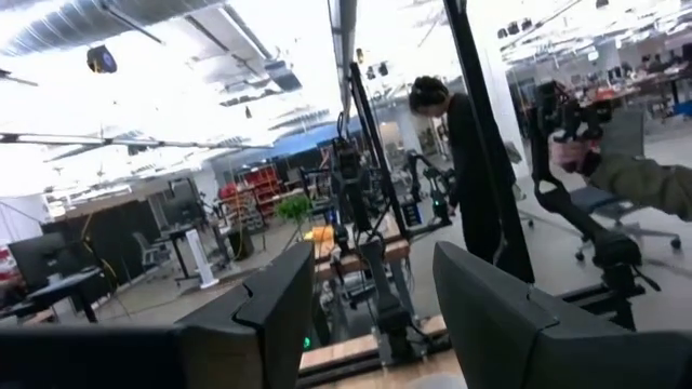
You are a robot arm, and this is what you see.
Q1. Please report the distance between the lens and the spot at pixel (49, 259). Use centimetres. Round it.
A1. 368 cm.

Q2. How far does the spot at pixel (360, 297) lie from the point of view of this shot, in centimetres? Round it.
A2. 288 cm.

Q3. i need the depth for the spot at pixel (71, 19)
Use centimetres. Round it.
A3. 218 cm.

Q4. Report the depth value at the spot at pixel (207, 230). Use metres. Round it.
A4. 5.63 m.

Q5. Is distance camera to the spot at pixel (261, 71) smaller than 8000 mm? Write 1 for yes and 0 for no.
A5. 1

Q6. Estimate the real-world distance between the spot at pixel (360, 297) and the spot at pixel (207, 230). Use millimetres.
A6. 3646 mm.

